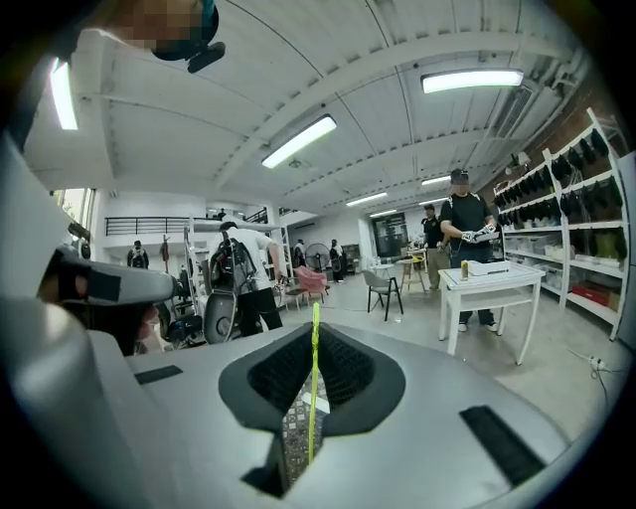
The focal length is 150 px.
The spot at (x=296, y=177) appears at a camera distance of 314 centimeters.
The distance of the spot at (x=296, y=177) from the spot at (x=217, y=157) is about 167 centimeters.
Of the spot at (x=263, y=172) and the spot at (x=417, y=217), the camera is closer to the spot at (x=263, y=172).
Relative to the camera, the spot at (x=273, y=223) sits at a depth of 374 centimeters.
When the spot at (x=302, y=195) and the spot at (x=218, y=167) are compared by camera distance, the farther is the spot at (x=302, y=195).
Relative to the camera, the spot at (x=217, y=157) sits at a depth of 194 centimeters.
